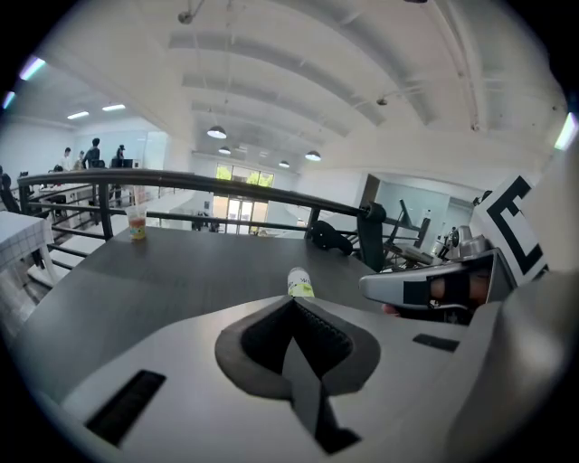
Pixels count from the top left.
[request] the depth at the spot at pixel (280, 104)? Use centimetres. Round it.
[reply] Its depth is about 330 centimetres.
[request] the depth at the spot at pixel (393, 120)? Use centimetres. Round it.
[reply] Its depth is about 277 centimetres.
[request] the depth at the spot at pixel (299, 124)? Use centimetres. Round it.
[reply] Its depth is about 419 centimetres.
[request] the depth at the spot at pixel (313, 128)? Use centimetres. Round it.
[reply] Its depth is about 432 centimetres.
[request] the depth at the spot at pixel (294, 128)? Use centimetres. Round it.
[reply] Its depth is about 452 centimetres.
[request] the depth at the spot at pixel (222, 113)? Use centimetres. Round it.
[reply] Its depth is about 371 centimetres.
